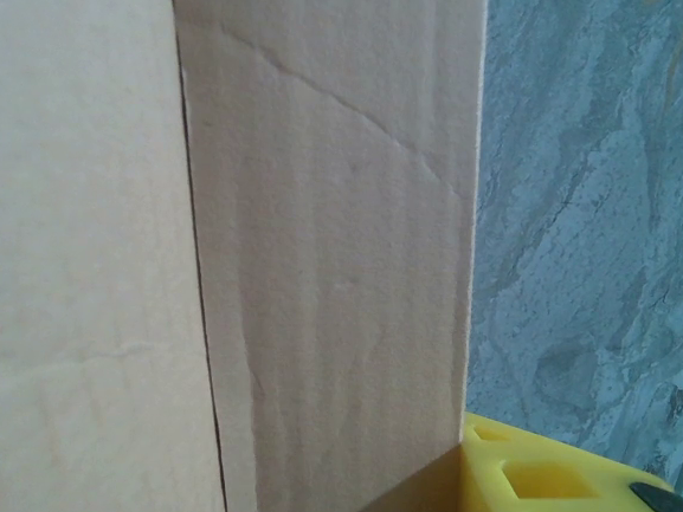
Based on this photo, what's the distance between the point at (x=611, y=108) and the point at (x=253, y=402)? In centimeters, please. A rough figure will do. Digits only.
18
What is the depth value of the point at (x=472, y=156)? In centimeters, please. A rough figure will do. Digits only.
6
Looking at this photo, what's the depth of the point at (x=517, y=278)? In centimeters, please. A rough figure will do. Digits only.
18
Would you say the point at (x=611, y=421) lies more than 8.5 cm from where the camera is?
Yes
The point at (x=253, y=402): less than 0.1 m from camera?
Yes
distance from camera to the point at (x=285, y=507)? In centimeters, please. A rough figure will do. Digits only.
6
